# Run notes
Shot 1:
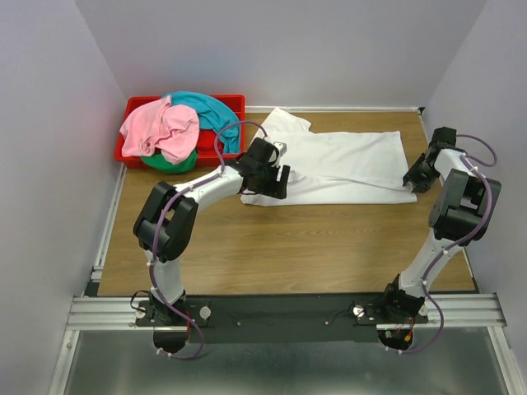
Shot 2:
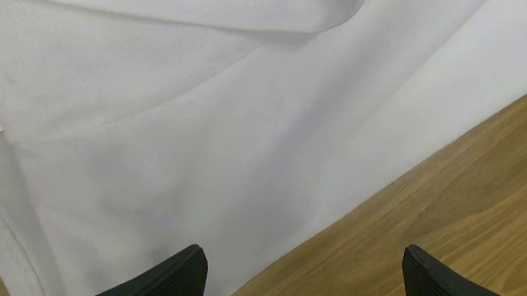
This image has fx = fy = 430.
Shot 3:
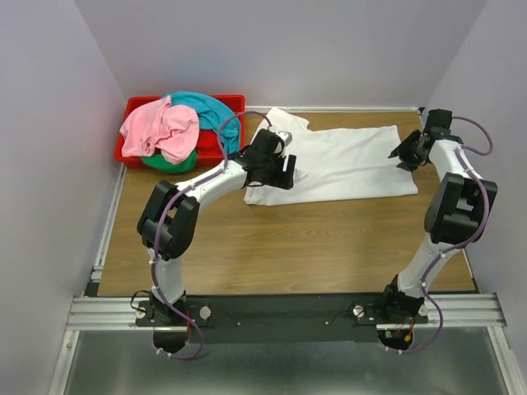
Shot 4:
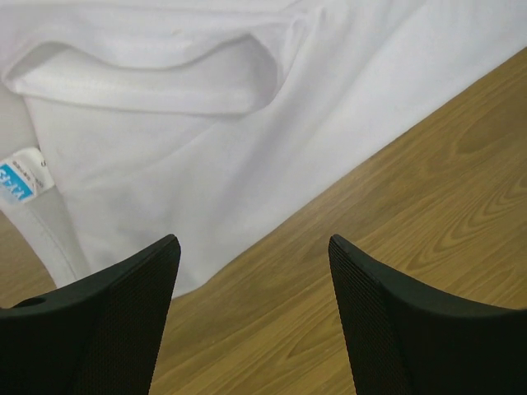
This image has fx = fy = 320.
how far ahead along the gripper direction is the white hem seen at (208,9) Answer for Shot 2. approximately 8 cm
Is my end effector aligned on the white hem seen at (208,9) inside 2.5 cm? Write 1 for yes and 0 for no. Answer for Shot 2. 0
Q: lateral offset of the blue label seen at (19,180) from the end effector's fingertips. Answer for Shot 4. 14 cm left
